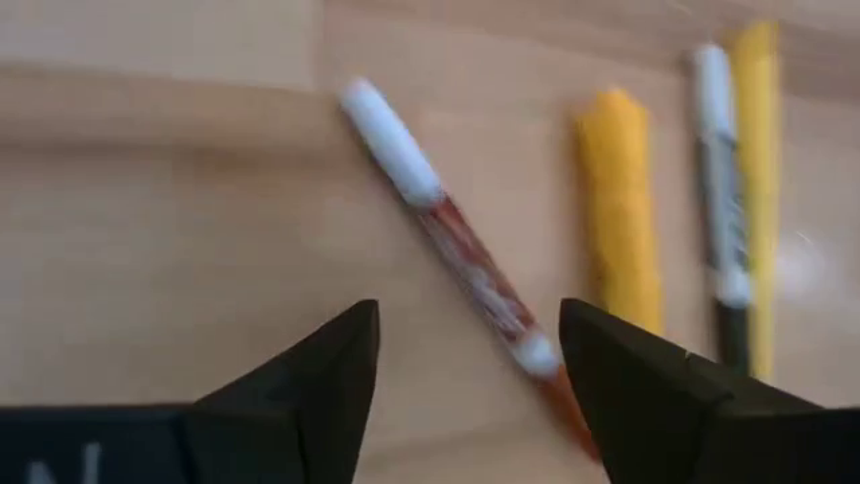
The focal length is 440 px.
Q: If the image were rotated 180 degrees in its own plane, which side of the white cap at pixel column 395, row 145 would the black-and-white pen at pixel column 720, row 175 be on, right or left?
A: Left.
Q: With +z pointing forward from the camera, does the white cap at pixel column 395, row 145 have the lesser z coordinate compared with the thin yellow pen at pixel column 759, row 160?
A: Yes.
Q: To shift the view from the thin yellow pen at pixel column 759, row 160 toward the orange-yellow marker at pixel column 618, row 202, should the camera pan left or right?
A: Left.
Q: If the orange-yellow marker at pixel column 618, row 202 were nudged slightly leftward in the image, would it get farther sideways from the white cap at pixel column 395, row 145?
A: No.
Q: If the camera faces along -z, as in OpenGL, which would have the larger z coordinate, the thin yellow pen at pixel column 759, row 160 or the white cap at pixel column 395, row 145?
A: The white cap.
